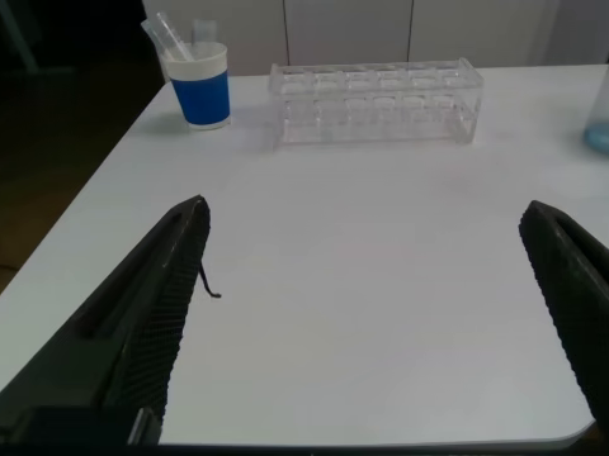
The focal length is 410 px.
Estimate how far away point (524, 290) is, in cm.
31.2
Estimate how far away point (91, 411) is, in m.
0.060
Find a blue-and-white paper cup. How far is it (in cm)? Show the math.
Pixel: (199, 75)
Edge pixels: (194, 46), (199, 129)
Apparent size = sqrt((199 - 194)^2 + (129 - 46)^2) = 83 px
Actual size ≈ 10.2 cm
Depth = focal length * actual size / apparent size = 410 * 10.2 / 83 = 50.4 cm
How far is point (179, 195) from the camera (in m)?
0.420
